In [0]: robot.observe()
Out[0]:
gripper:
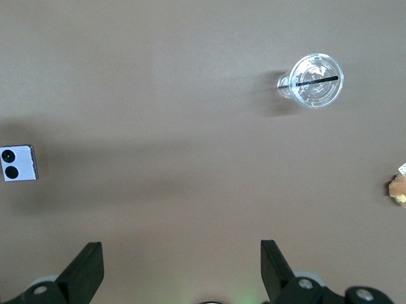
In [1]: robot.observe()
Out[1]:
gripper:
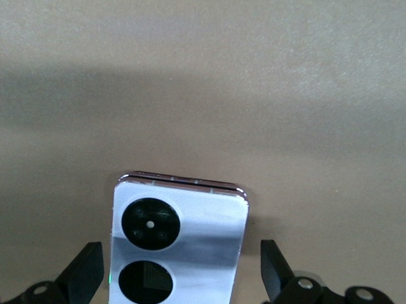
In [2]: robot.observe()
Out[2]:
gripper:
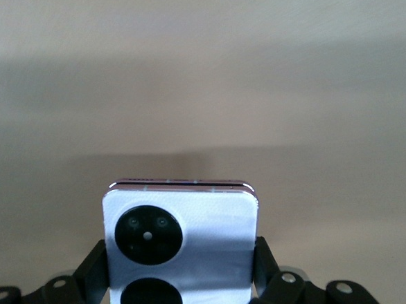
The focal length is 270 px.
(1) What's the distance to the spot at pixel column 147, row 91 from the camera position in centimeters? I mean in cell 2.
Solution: about 18.2 cm
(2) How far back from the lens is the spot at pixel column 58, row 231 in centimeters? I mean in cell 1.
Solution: about 16.6 cm
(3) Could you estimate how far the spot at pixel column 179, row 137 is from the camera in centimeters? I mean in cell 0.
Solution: about 63.5 cm
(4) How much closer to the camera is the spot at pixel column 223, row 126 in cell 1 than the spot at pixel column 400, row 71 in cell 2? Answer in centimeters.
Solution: 4.1 cm
